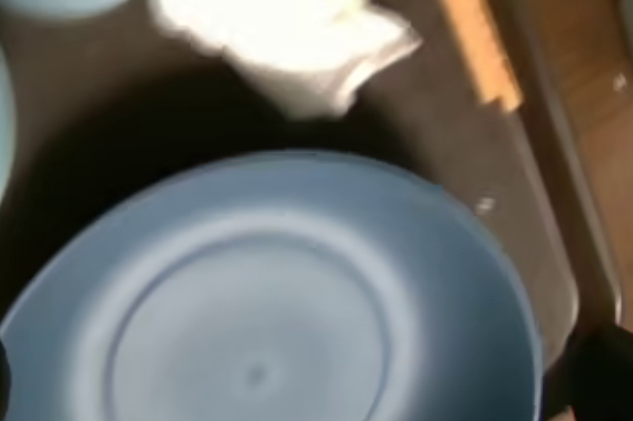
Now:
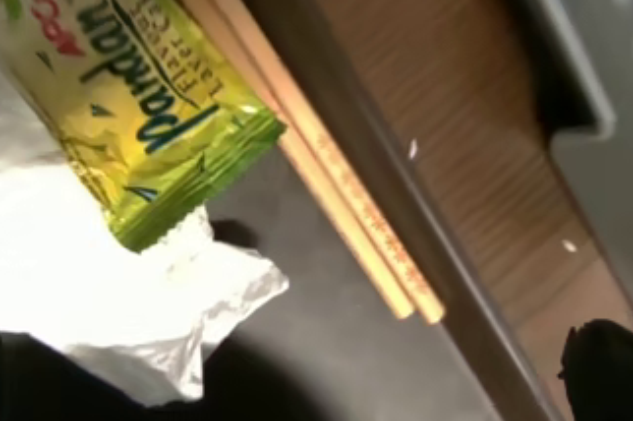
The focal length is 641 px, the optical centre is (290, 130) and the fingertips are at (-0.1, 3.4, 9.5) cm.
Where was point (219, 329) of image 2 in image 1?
[359, 74]
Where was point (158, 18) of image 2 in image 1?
out of view
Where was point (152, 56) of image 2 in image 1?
out of view
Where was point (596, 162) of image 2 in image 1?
out of view
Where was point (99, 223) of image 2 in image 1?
out of view
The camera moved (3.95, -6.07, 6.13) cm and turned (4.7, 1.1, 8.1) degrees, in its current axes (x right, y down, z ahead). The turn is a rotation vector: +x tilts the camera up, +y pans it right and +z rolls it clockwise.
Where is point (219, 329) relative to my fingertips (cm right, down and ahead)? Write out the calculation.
Same point in image 1: (359, 74)
Lens distortion: small
With the camera's turn undone = (359, 74) rotated by (-4.7, -1.1, -8.1) degrees = (342, 118)
Disparity in y = 118 - 329 = -211 px
Pixels from centre = 118 - 130 = -12 px
Depth = (focal length * move down - pixels from centre * move ahead) / disparity = (641 * (-6.07) - (-12) * 6.13) / (-211) = (-3890.87 - (-73.56)) / (-211) = -3817.31 / (-211) = 18.1 cm
Right of the camera = (x - centre x) * depth / focal length = (219 - 290) * 18.1 / 641 = -2.0 cm
Down from the camera = (y - centre y) * depth / focal length = (329 - 130) * 18.1 / 641 = 5.6 cm
From the fingertips = (right, down, depth) - fingertips = (-2.0, 5.6, 18.1) - (-0.1, 3.4, 9.5) = (-1.9, 2.2, 8.6) cm
Between the fingers? no
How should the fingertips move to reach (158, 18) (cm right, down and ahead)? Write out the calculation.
Same point in image 1: out of view, so can't triangulate
Depth by eye ≈ 17.2 cm
Right of the camera = (x - centre x) * depth / focal length = (158 - 290) * 17.2 / 641 = -3.5 cm
Down from the camera = (y - centre y) * depth / focal length = (18 - 130) * 17.2 / 641 = -3.0 cm
From the fingertips = (right, down, depth) - fingertips = (-3.5, -3.0, 17.2) - (-0.1, 3.4, 9.5) = (-3.4, -6.4, 7.7) cm
Between the fingers? no
